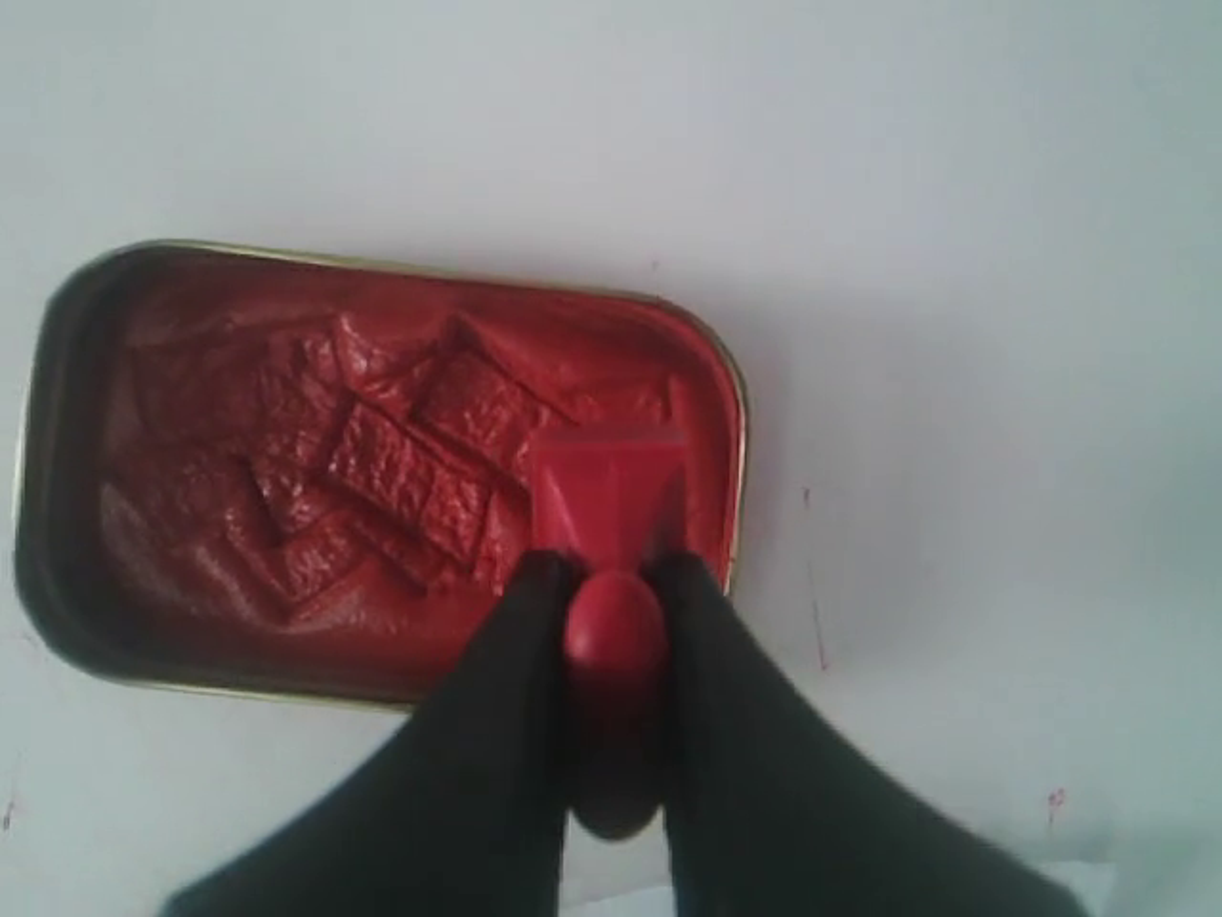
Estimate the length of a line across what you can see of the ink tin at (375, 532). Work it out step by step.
True size ≈ 8.6 cm
Opposite edges: (358, 697), (403, 274)
Size in the image = √((403 - 358)² + (697 - 274)²) = 425 px
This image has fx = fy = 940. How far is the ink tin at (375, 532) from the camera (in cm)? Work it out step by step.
Depth = focal length × true size / size in the image = 940 × 8.6 / 425 = 19.0 cm
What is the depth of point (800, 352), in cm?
19.8
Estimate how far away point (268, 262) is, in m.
0.20
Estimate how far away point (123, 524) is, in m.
0.18
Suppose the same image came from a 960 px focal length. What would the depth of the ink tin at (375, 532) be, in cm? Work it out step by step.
Depth = focal length × true size / size in the image = 960 × 8.6 / 425 = 19.4 cm
